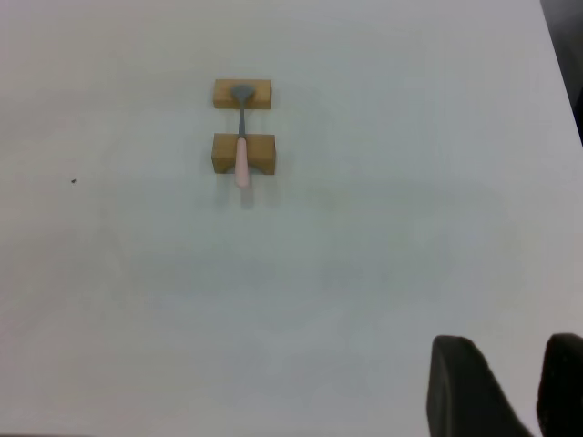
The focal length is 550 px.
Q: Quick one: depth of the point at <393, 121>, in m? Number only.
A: 0.582
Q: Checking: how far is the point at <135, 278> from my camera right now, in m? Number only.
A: 0.497
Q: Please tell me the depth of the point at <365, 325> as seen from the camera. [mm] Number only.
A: 478
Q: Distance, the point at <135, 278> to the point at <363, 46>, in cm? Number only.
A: 35.9
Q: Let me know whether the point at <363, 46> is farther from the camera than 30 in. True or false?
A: False.
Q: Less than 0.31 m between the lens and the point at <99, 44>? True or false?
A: False.
